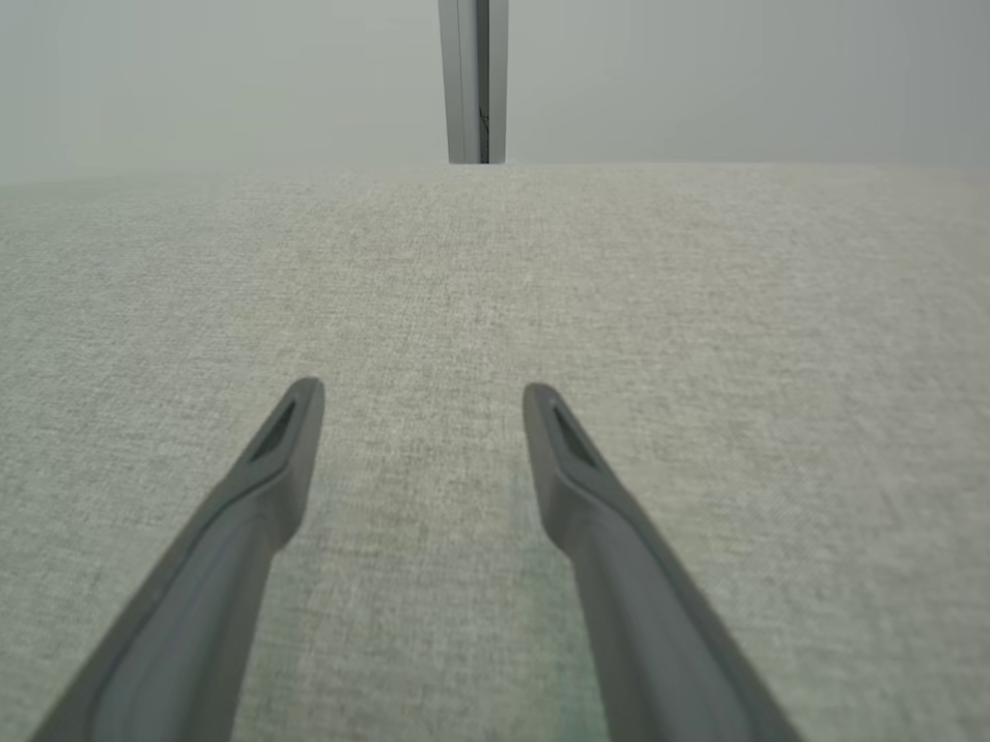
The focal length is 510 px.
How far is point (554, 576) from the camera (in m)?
0.098
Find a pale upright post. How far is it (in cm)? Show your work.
Pixel: (473, 82)
Edge pixels: (443, 82), (506, 82)
Apparent size = 506 - 443 = 63 px
Real size ≈ 6.4 cm
Depth = focal length * real size / apparent size = 510 * 6.4 / 63 = 51.8 cm
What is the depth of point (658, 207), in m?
0.215
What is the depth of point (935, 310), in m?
0.148
